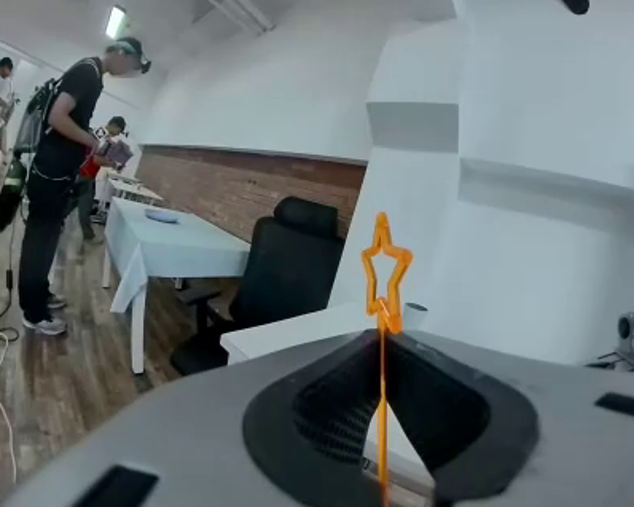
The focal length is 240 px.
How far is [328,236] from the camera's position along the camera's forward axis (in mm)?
1215

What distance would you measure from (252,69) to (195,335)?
2220 millimetres

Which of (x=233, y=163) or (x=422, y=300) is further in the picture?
(x=233, y=163)

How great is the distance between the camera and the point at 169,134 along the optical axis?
2.93 m

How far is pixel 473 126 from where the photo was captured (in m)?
0.75

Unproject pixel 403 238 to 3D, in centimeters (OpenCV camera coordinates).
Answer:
(34.0, -5.5, 90.4)

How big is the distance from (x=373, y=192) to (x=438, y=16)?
0.89m

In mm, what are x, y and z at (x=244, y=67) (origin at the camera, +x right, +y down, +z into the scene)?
(-815, -1786, 1997)

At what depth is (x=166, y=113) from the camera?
328.6cm

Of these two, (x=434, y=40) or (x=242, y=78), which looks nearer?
(x=434, y=40)

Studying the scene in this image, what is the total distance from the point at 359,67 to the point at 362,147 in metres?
0.58

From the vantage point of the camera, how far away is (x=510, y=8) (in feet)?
1.88

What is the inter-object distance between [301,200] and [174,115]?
308.3cm

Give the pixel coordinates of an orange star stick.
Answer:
[381, 386]

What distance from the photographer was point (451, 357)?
7.3cm

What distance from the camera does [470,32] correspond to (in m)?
0.61

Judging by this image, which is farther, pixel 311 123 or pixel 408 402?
pixel 311 123

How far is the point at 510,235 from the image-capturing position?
789 mm
